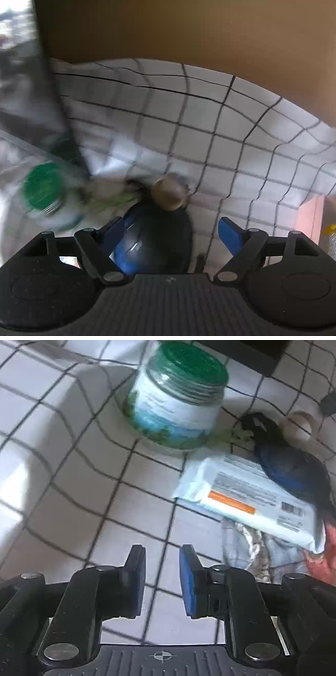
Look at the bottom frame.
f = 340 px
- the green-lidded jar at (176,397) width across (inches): 3.1
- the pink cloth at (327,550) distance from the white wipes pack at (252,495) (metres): 0.083
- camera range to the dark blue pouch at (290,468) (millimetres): 304
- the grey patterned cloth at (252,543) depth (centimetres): 24.9
